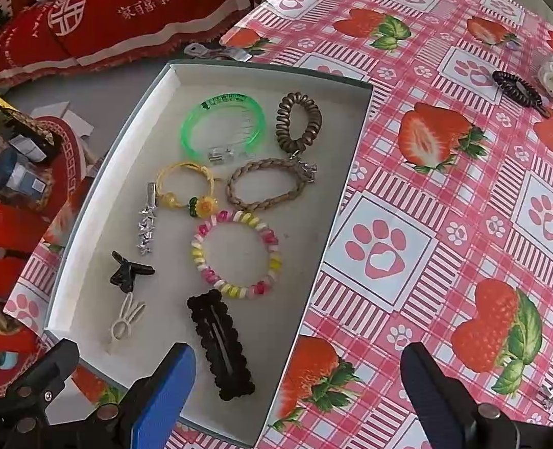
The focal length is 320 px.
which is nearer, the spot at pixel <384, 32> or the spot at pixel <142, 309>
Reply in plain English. Between the spot at pixel <142, 309> and the spot at pixel <384, 32>, the nearer to the camera turns out to be the spot at pixel <142, 309>.
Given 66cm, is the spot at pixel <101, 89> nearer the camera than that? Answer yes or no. No.
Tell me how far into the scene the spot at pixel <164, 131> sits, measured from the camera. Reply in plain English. The spot at pixel <164, 131> is at a depth of 29.5cm.
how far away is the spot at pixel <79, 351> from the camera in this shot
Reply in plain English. From the lens, the spot at pixel <79, 351> is about 21.7cm away.
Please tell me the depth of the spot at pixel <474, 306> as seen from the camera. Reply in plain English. Looking through the camera, the spot at pixel <474, 306> is about 20.1cm away.
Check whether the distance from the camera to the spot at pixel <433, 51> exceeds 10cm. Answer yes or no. Yes.
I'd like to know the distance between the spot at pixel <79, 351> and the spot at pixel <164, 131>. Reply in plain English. Straight-line distance, the spot at pixel <79, 351> to the spot at pixel <164, 131>: 22.1cm.
